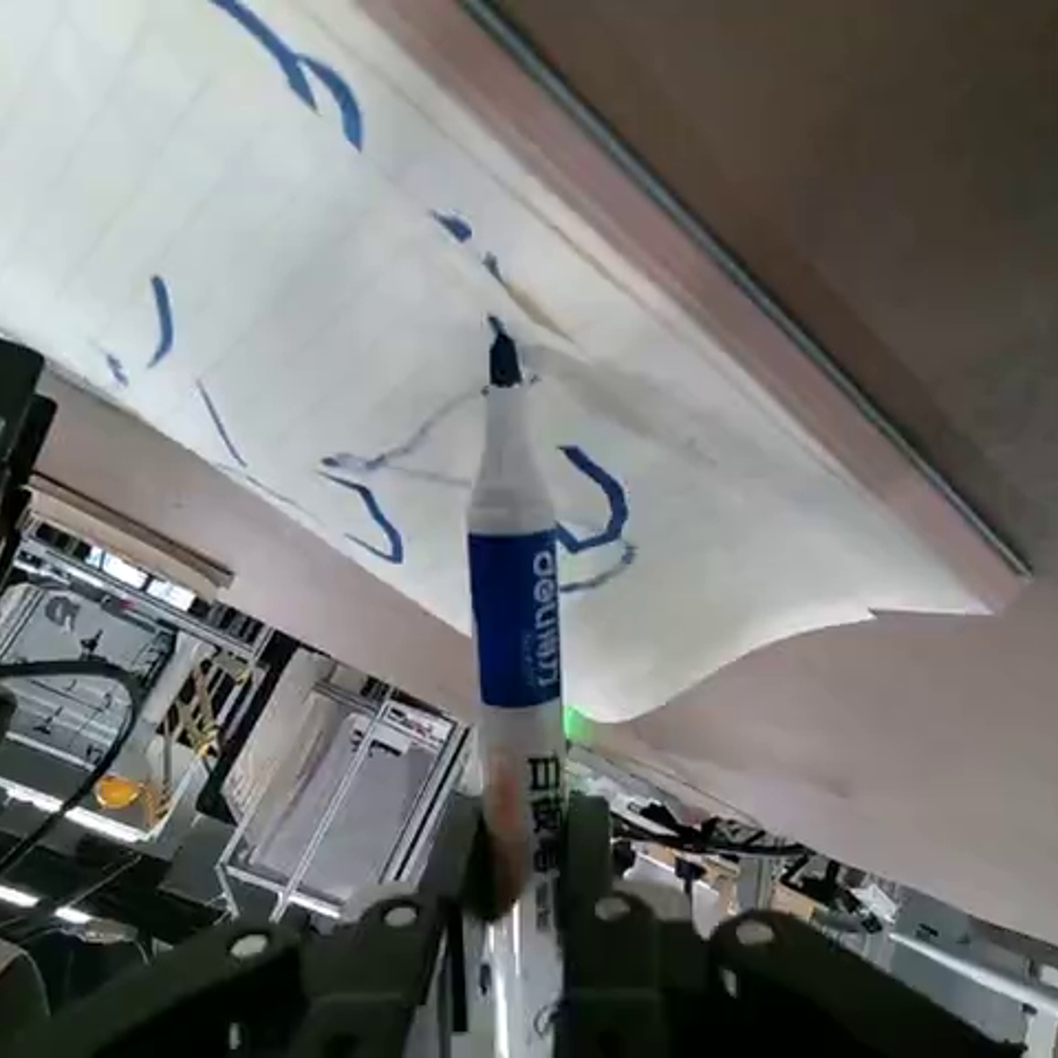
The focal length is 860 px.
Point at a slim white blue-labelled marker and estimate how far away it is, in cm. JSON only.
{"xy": [512, 508], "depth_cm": 11.8}
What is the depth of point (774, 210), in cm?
9.8
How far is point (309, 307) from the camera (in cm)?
14.9
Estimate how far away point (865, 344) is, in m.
0.112
